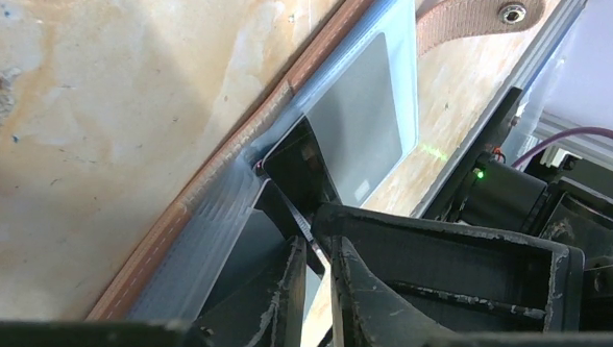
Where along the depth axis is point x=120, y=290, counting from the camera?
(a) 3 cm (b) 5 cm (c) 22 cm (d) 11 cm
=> (d) 11 cm
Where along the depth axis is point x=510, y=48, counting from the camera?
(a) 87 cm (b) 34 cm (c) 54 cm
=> (b) 34 cm
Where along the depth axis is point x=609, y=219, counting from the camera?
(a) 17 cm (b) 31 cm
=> (b) 31 cm
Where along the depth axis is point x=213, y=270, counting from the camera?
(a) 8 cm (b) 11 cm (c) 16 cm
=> (b) 11 cm
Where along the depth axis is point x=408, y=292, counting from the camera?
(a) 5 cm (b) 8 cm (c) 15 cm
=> (c) 15 cm
